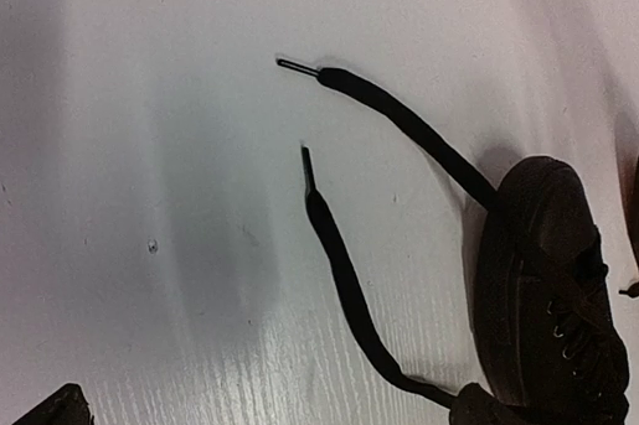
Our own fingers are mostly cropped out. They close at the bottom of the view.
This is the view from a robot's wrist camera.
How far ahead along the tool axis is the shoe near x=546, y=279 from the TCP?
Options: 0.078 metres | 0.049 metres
0.078 metres
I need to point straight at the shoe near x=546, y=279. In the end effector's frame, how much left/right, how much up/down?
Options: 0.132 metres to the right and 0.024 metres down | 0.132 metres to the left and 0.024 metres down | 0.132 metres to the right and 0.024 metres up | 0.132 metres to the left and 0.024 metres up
0.132 metres to the right and 0.024 metres down
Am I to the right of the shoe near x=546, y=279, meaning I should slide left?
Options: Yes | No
No
